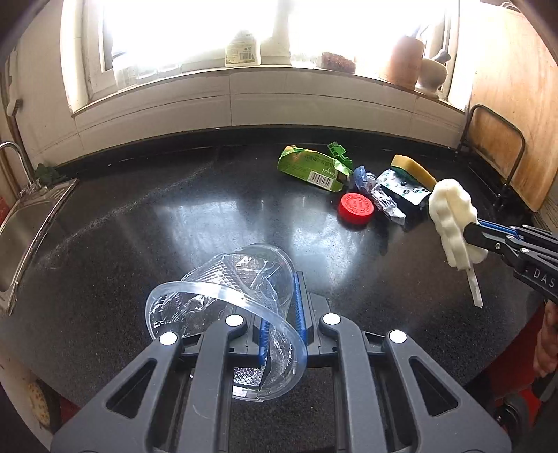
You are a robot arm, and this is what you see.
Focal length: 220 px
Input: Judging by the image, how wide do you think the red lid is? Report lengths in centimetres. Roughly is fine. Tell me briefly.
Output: In reality, the red lid is 5 centimeters wide.
